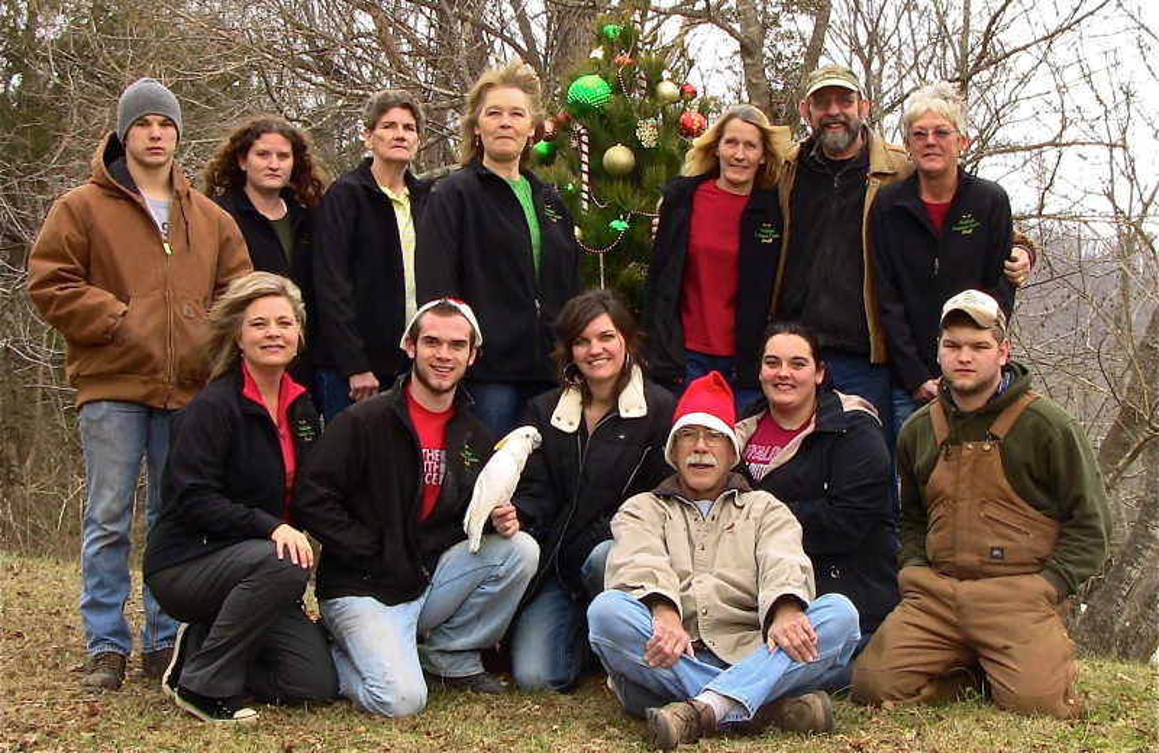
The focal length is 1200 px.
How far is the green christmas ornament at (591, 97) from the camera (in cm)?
645.7
